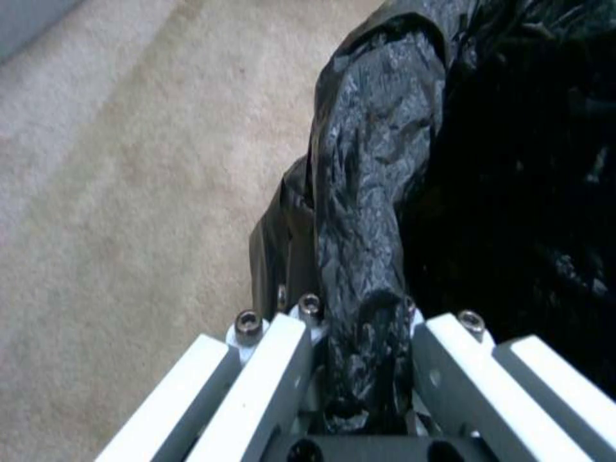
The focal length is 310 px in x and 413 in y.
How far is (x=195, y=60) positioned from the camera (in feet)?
1.994

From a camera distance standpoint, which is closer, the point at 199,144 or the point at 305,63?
the point at 199,144

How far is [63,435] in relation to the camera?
0.975ft

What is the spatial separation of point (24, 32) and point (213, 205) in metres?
0.330

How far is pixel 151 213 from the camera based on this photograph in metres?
0.430

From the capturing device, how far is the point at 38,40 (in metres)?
0.482

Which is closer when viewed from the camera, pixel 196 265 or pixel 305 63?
pixel 196 265

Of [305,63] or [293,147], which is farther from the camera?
[305,63]

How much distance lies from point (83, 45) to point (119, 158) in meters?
0.193

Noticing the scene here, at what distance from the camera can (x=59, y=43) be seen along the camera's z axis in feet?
1.629

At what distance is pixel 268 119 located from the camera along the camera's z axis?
0.616 meters

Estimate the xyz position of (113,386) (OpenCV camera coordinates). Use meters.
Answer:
(-0.204, 0.124, 0.328)

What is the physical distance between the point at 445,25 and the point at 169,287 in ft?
1.224

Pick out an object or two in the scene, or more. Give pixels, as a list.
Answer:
- black bag (362,256)

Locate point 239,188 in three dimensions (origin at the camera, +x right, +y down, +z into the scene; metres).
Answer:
(-0.111, -0.051, 0.510)

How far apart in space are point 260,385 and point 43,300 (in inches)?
15.11

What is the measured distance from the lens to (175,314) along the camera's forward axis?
0.385m

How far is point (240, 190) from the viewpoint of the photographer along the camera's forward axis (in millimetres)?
511
